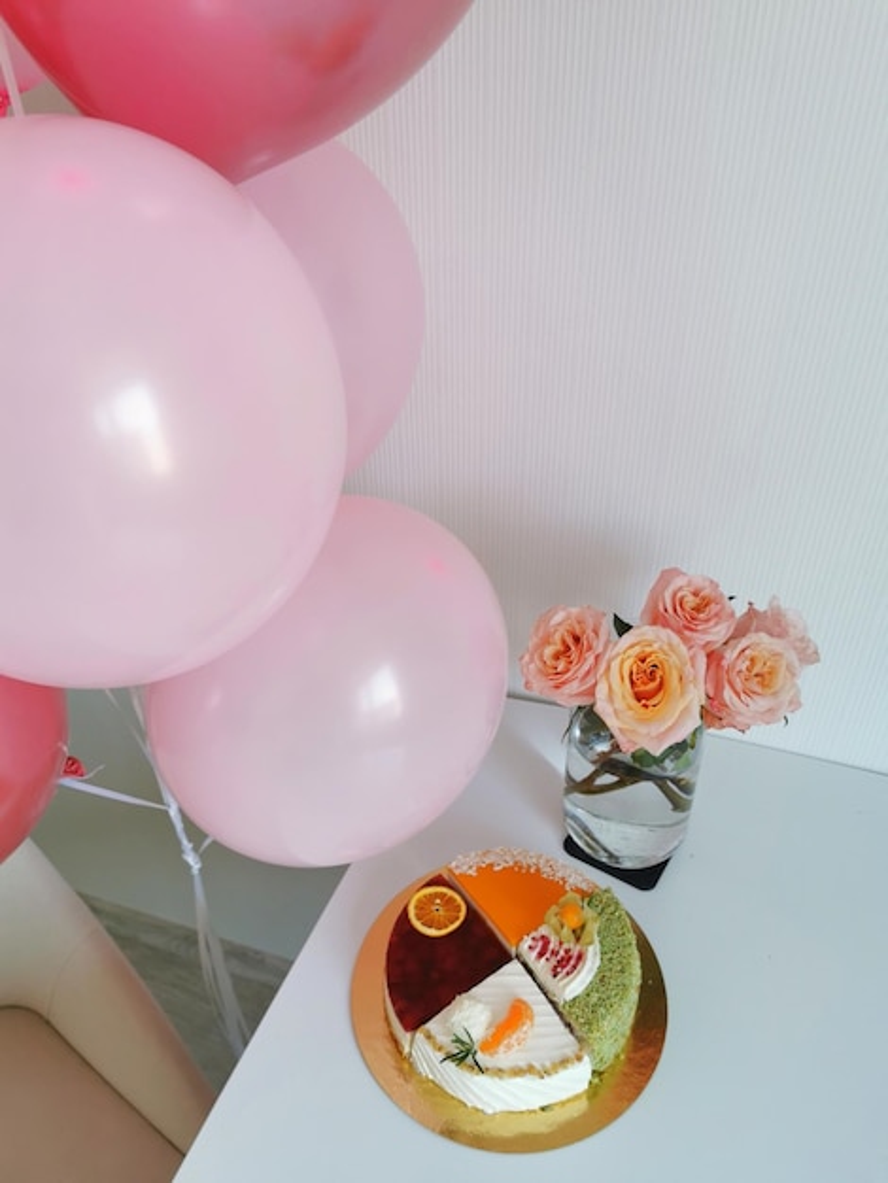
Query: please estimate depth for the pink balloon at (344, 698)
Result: 998 mm
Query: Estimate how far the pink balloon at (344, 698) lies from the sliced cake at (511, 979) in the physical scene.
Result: 298 mm
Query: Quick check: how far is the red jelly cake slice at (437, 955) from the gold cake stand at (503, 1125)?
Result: 144 mm
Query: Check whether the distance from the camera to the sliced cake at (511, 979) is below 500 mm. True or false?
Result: False
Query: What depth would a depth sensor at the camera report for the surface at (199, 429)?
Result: 804 mm
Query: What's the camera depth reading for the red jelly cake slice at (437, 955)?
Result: 1179 mm
